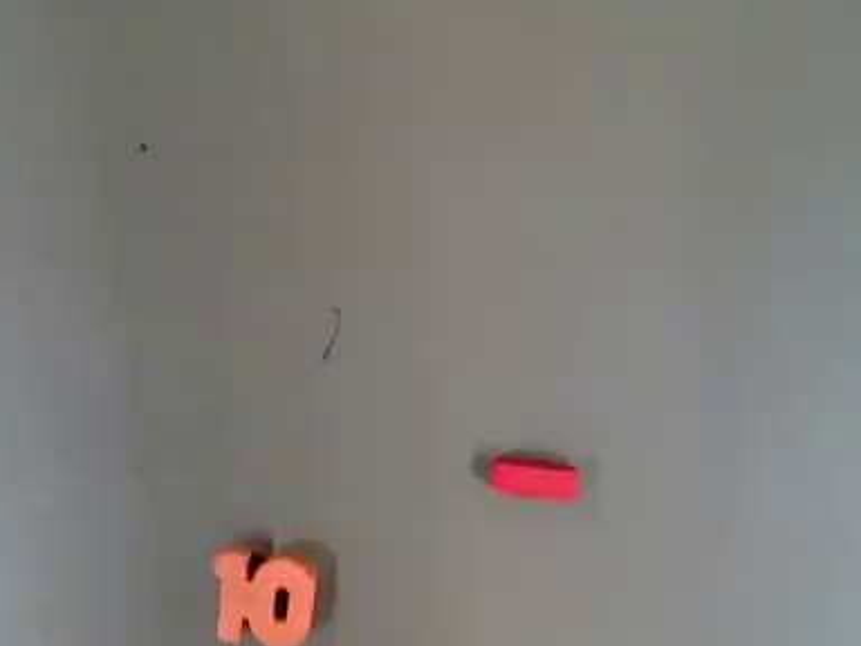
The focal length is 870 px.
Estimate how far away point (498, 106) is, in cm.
31.0
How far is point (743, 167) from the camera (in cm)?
30.5
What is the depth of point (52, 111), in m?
0.327
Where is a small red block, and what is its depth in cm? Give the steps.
Location: (543, 481)
Edge pixels: (489, 473), (582, 484)
Span in the image = sqrt((582 - 489)^2 + (484 - 473)^2) = 94 px
True span: about 3.5 cm
Distance from the camera = focal length * true span / span in the image = 870 * 3.5 / 94 = 32.4 cm
